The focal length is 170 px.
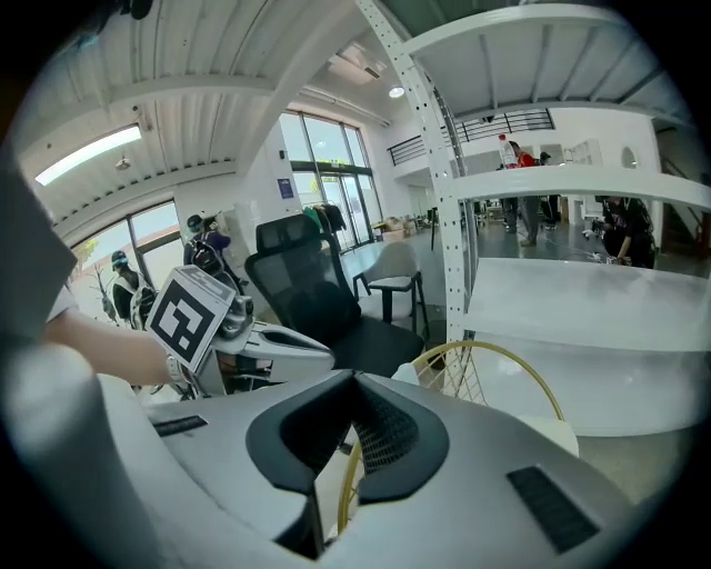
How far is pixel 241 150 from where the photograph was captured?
197.4 centimetres

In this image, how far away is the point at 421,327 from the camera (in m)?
1.159

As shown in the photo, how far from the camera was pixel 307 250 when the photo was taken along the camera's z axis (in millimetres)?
885

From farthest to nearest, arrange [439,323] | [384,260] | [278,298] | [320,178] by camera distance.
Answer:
[320,178], [384,260], [439,323], [278,298]

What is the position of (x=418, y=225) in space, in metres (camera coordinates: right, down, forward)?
(2.175, -1.984, 5.460)

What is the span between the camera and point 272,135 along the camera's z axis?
2709 mm

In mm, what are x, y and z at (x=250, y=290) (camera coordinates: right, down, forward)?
(-1732, 147, 2464)

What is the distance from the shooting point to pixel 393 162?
547.6 cm

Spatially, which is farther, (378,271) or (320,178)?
(320,178)

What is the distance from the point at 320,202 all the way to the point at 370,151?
297.3 cm

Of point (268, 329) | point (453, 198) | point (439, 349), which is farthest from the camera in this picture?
point (453, 198)

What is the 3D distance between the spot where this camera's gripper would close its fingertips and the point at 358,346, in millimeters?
732

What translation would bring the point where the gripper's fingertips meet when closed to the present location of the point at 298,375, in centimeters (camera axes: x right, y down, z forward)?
(-5.2, 4.2, 4.5)

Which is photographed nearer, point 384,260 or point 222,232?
point 384,260

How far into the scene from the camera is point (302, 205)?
3.727 meters

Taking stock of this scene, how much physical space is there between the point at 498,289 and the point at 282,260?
0.954m

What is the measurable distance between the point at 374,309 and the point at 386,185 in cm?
566.4

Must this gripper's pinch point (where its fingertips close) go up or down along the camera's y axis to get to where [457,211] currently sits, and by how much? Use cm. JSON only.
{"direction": "up", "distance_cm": 21.6}

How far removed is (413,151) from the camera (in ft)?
15.836

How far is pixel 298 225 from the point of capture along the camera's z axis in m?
0.864

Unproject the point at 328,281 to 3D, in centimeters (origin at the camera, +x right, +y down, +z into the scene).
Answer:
(-15.7, 0.0, 93.1)

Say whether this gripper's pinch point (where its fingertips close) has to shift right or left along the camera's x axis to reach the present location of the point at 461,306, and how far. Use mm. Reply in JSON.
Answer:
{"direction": "right", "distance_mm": 302}

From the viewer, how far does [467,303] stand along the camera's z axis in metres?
0.431

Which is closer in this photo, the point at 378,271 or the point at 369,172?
the point at 378,271

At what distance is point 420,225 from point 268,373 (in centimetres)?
619.6

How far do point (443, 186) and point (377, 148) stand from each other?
21.316 feet

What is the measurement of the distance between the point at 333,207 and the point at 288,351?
13.967 ft
